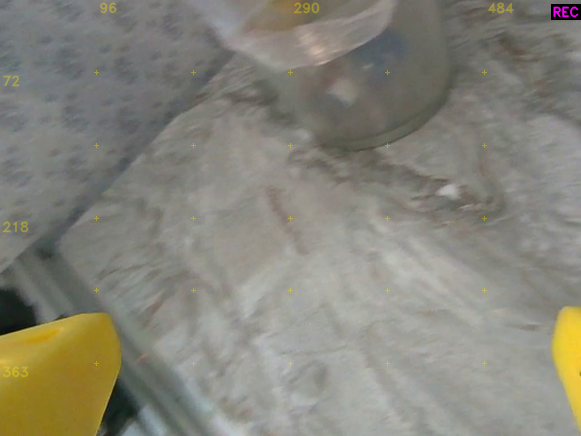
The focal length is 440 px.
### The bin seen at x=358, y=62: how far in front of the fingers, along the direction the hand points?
Approximately 35.4 centimetres.

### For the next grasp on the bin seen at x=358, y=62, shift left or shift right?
Right.

